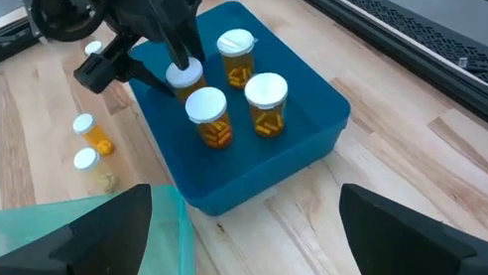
<question>Project the fingertip-to-blue bin near [307, 142] vector onto the approach axis: how long is it?
A. 187 mm B. 132 mm</question>
<answer>A. 187 mm</answer>
<question>How far do the fingertips need to slide left or right to match up with the blue bin near [307, 142]?
A. 78 mm to the left B. 78 mm to the right</question>
<answer>B. 78 mm to the right</answer>
